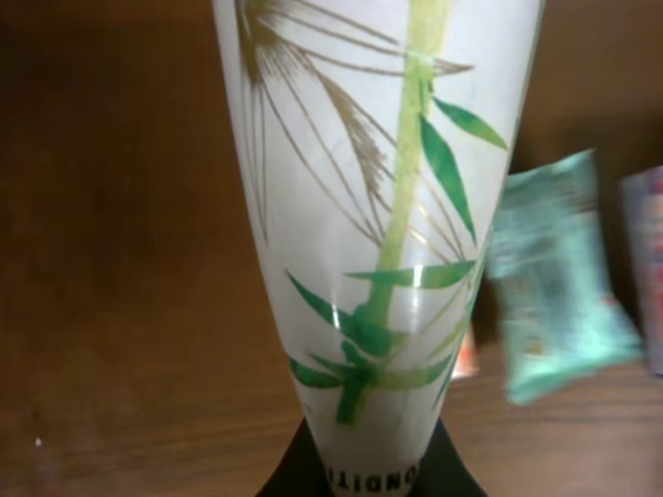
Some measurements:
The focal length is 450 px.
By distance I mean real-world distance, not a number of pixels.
Query: how far is it the point at (39, 113) to the point at (102, 447)
Result: 20.5 centimeters
Query: how far is the point at (627, 235) from the point at (602, 166) in real life
Result: 4.9 centimeters
Query: What is the distance between the point at (17, 232) and the point at (116, 402), measured point to point?
Result: 11.8 centimeters
